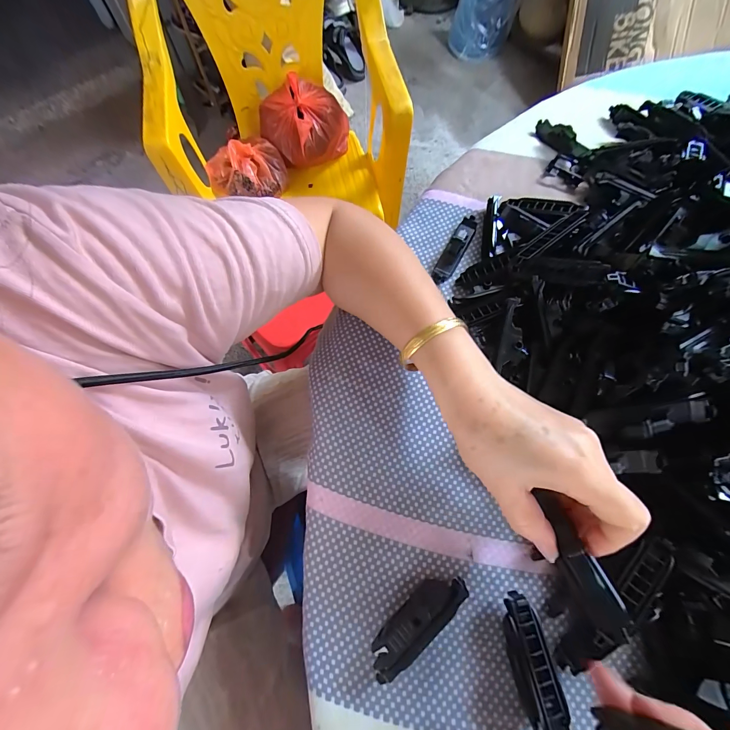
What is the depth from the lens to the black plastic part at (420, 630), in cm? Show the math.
Opposite edges: (462, 579), (376, 679)
True size across the line of sight ≈ 9.0 cm
Size in the image = √((462 - 376)² + (679 - 579)²) = 132 px
Focal length ≈ 330 px
Distance from the camera = focal length · true size / size in the image = 330 · 9.0 / 132 = 22.5 cm
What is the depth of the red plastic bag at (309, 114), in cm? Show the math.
Opposite edges: (295, 72), (296, 169)
True size across the line of sight ≈ 25.0 cm
Size in the image = √((296 - 295)² + (169 - 72)²) = 97 px
Distance from the camera = focal length · true size / size in the image = 330 · 25.0 / 97 = 85.1 cm
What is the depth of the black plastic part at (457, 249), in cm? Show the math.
Opposite edges: (474, 215), (436, 284)
True size across the line of sight ≈ 7.8 cm
Size in the image = √((474 - 436)² + (284 - 215)²) = 79 px
Distance from the camera = focal length · true size / size in the image = 330 · 7.8 / 79 = 32.6 cm
